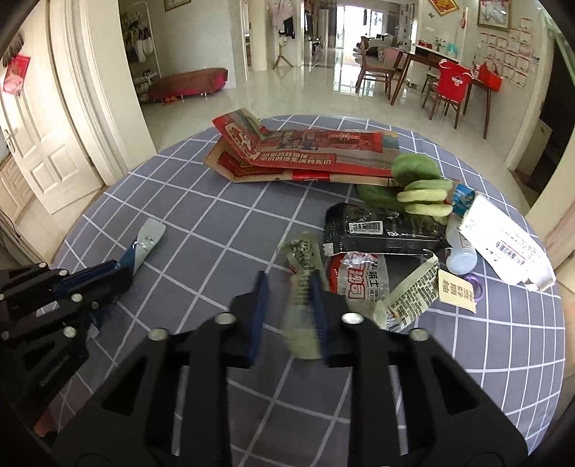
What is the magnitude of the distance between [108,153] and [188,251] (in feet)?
5.10

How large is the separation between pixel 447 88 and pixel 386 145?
249.3cm

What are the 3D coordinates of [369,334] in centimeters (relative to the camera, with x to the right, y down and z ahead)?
(2.8, 3.9, 6.6)

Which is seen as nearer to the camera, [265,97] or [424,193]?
[424,193]

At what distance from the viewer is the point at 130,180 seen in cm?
19.5

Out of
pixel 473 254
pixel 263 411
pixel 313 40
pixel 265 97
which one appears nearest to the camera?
pixel 263 411

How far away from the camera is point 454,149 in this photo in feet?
5.05

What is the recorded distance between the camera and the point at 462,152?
153.6 cm

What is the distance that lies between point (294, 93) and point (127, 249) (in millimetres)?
2560

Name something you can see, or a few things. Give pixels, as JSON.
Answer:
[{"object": "blurred pale-green wrapper", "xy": [304, 287]}]

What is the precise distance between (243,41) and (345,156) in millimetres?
3107

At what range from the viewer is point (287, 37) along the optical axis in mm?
2831

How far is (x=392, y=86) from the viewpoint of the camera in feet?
7.65

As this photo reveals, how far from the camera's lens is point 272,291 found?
12.2cm

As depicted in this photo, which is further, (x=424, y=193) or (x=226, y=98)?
(x=226, y=98)

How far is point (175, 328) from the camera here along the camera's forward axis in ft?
0.34

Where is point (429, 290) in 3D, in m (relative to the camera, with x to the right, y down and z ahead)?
(0.075, 0.037, 0.097)

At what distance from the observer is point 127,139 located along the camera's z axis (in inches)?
44.85
